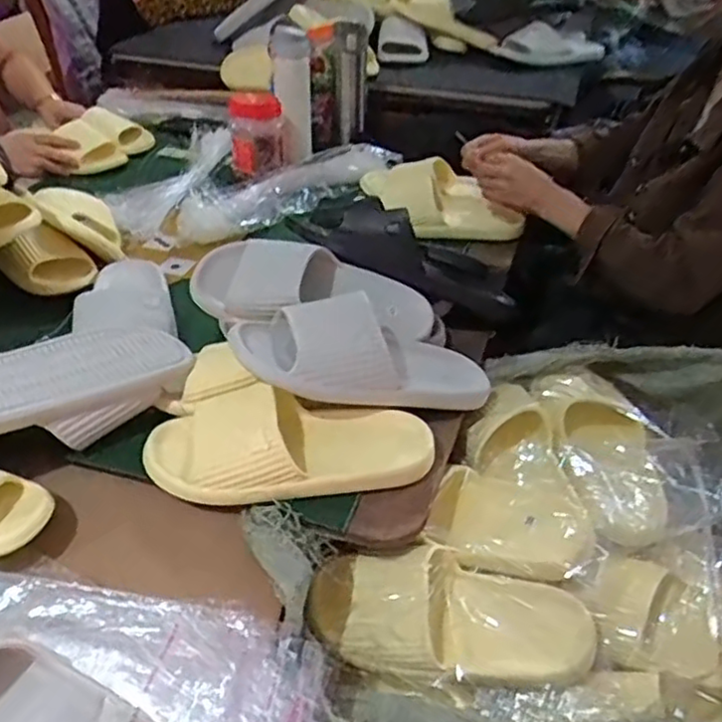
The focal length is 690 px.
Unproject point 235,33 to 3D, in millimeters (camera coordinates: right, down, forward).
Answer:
(-291, -757, 1598)

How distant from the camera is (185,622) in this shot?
52.5 cm

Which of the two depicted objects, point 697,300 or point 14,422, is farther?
point 697,300

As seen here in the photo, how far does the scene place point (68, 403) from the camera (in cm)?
64.9

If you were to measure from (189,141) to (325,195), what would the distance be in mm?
367

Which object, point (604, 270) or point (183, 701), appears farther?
point (604, 270)

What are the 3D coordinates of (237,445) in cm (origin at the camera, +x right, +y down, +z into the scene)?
(-11.2, 7.6, 62.8)

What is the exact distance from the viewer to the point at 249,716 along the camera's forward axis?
491mm

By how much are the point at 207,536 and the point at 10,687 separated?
0.655ft

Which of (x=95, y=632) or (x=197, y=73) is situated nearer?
(x=95, y=632)

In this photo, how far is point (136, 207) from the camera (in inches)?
43.24

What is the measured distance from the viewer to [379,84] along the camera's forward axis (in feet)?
4.55

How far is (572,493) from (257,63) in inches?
41.79

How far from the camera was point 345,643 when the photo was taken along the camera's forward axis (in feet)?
2.02

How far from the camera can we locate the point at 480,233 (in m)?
1.05

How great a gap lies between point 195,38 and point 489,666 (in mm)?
1462

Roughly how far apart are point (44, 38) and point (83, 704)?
199.2 cm

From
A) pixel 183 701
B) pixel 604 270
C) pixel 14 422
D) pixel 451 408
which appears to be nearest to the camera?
pixel 183 701

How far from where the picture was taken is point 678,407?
830 mm

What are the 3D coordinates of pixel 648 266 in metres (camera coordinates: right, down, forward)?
(0.371, -0.122, 0.890)

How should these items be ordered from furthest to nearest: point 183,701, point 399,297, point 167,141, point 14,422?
point 167,141
point 399,297
point 14,422
point 183,701

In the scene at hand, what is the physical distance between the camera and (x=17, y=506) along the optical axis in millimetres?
590

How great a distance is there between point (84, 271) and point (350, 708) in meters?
0.66
